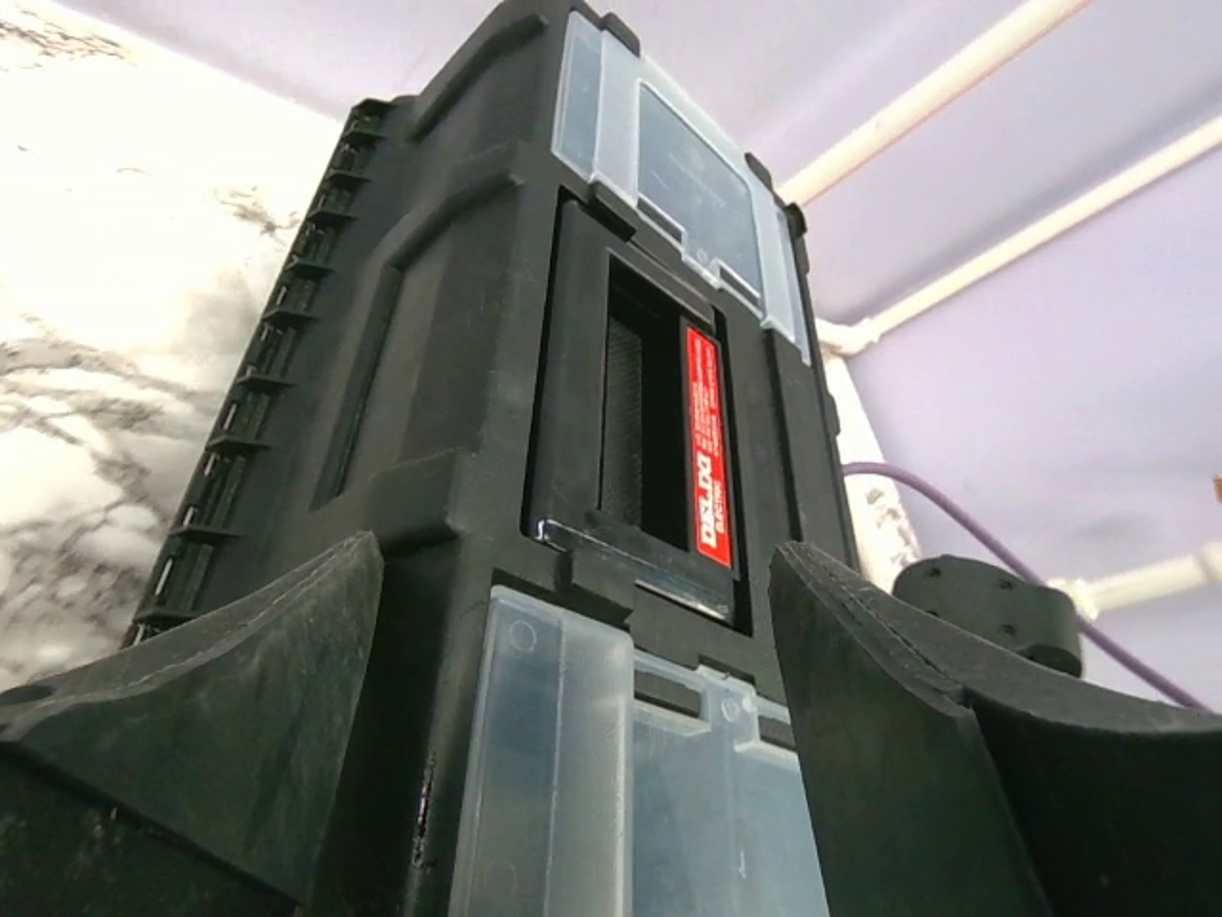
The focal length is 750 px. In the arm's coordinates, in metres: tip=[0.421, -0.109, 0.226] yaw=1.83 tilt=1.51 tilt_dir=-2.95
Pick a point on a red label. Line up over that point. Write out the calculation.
Red label: at (711, 511)
Where the gripper would land: (536, 585)
Offset right in the picture ≈ 0.058 m
Offset up in the picture ≈ 0.042 m
Picture right, in the arm's axes = (cos(yaw), sin(yaw)) = (cos(1.83), sin(1.83)) = (-0.256, 0.967)
Picture up, in the arm's axes = (-sin(yaw), cos(yaw)) = (-0.967, -0.256)
Move = offset right × picture right + offset up × picture up = 0.058 × (-0.256, 0.967) + 0.042 × (-0.967, -0.256) = (-0.055, 0.045) m
Goal = tip + move = (0.421, -0.109) + (-0.055, 0.045) = (0.366, -0.064) m
Distance to move = √((-0.055)² + 0.045²) = 0.071 m
Already lined up (within 0.02 m)? 0.071 ≥ 0.02, so no
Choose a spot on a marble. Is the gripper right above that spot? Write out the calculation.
Marble: at (159, 182)
Where the gripper would land: (536, 585)
Offset right in the picture ≈ -0.093 m
Offset up in the picture ≈ 0.252 m
Picture right, in the arm's axes = (cos(yaw), sin(yaw)) = (cos(1.83), sin(1.83)) = (-0.256, 0.967)
Picture up, in the arm's axes = (-sin(yaw), cos(yaw)) = (-0.967, -0.256)
Move = offset right × picture right + offset up × picture up = -0.093 × (-0.256, 0.967) + 0.252 × (-0.967, -0.256) = (-0.220, -0.154) m
Goal = tip + move = (0.421, -0.109) + (-0.220, -0.154) = (0.201, -0.263) m
Distance to move = √((-0.220)² + (-0.154)²) = 0.269 m
Lined up (within 0.02 m)? 0.269 ≥ 0.02, so no
